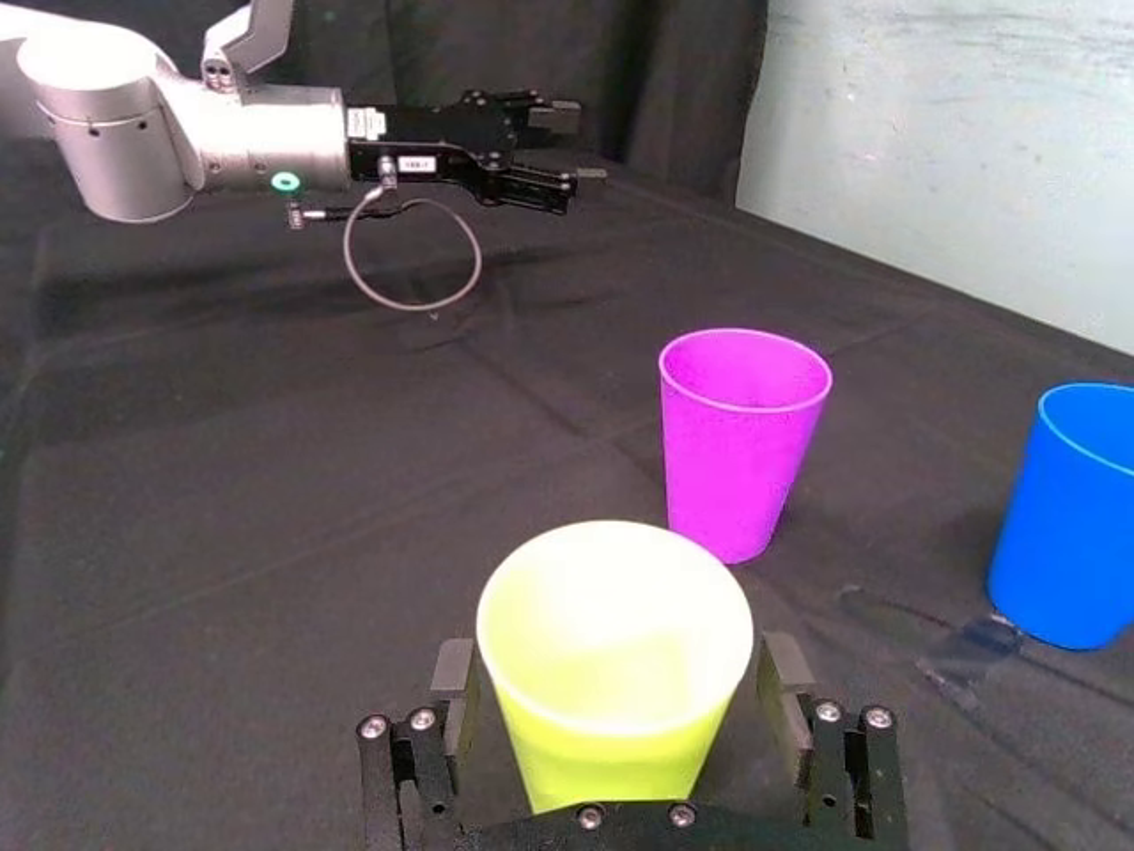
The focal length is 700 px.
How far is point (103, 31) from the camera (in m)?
0.352
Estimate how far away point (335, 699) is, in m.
0.237
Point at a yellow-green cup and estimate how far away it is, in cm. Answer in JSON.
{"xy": [612, 624], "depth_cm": 18.5}
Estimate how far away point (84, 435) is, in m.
0.367
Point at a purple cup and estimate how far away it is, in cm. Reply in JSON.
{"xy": [746, 390], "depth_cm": 29.1}
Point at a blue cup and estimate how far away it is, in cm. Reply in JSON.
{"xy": [1060, 577], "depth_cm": 23.8}
